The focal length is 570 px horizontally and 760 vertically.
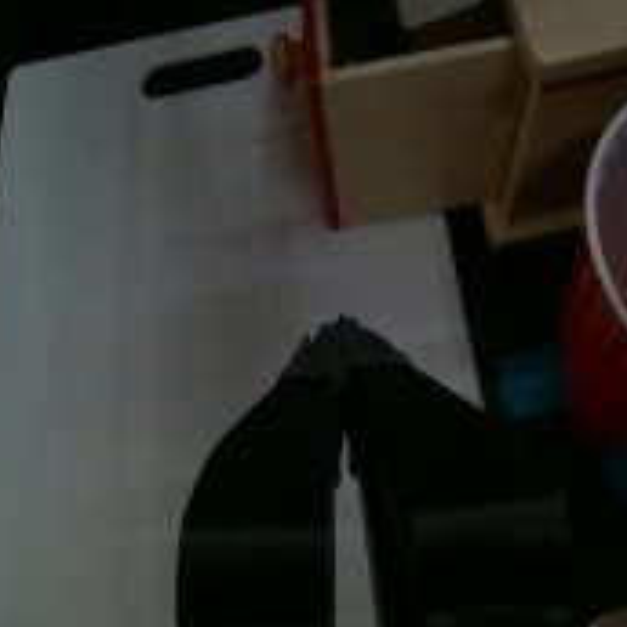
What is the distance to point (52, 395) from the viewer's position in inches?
11.60

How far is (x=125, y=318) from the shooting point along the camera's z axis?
1.002 feet

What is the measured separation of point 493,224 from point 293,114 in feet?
0.424

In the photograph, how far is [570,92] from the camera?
0.715 ft

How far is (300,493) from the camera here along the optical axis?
0.258 ft

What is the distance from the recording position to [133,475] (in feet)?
0.902

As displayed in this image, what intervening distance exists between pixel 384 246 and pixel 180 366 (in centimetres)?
11.5

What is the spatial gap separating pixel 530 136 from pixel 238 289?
15.4 cm

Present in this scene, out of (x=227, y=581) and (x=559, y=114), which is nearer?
(x=227, y=581)

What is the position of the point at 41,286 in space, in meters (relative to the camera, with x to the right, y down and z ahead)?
(-0.152, -0.012, 0.319)

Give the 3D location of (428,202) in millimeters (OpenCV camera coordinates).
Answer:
(59, -43, 291)

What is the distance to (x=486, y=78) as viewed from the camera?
22.9cm

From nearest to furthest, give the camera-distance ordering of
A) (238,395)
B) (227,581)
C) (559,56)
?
(227,581) < (559,56) < (238,395)

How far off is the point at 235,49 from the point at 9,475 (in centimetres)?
22.8

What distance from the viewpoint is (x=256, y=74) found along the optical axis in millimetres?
357

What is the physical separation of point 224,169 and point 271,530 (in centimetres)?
27.7

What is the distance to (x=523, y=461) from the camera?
3.23 inches

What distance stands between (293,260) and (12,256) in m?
0.164

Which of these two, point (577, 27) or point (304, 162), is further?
point (304, 162)

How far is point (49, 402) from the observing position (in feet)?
0.961

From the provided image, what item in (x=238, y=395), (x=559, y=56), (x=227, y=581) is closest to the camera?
(x=227, y=581)

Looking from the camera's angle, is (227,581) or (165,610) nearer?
(227,581)

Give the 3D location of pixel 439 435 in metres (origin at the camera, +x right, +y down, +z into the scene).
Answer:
(0.020, 0.014, 0.090)
